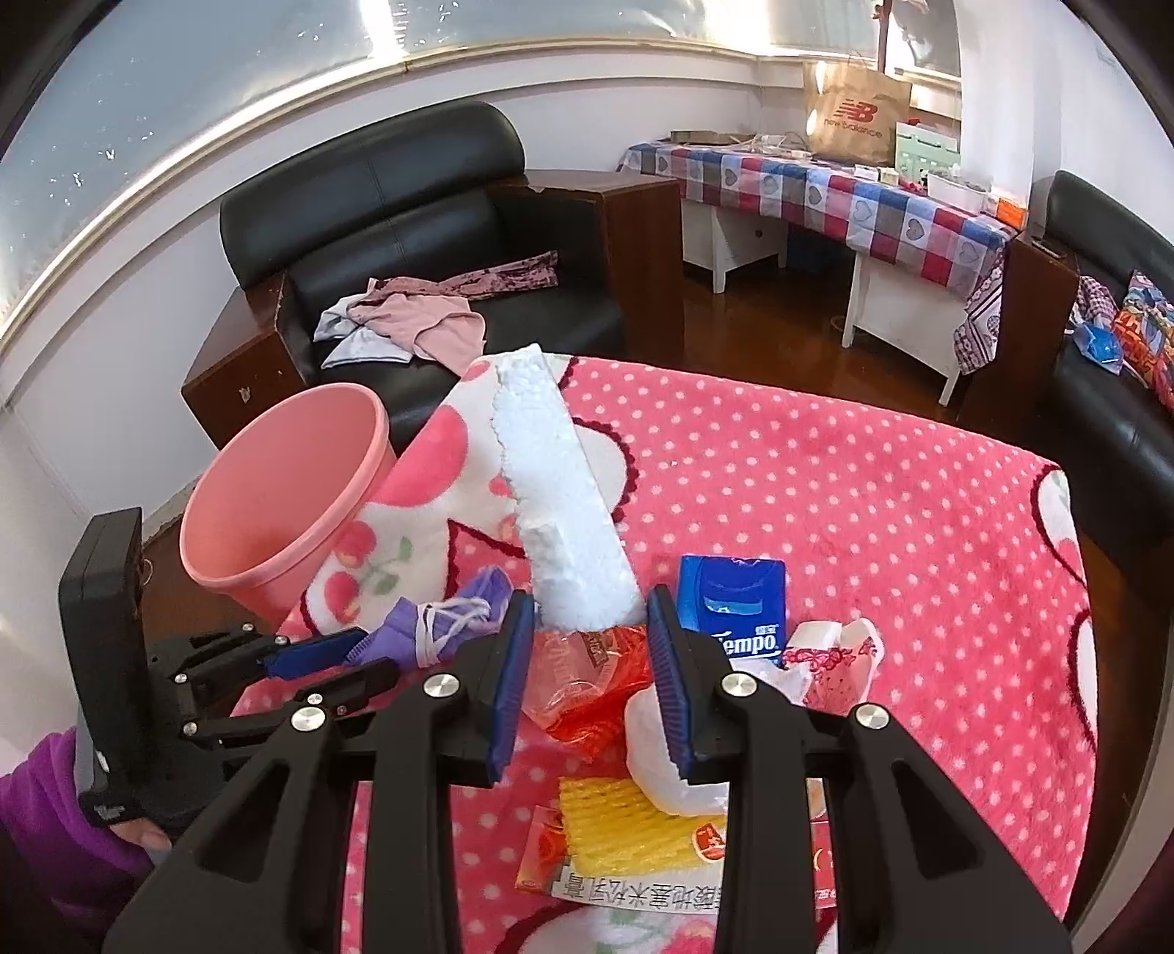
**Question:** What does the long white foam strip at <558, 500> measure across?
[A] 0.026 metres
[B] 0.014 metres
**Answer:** [A]

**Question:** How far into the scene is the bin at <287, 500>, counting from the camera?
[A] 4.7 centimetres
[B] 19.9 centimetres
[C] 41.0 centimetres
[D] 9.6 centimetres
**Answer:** [C]

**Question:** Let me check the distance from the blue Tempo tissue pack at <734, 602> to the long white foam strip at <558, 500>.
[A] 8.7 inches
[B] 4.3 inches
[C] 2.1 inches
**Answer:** [B]

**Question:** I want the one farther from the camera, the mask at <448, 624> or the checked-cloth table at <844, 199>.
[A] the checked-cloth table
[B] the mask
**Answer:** [A]

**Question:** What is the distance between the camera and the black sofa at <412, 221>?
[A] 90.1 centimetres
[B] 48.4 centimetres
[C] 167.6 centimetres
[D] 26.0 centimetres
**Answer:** [A]

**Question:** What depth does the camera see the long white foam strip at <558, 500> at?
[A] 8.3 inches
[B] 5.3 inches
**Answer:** [B]

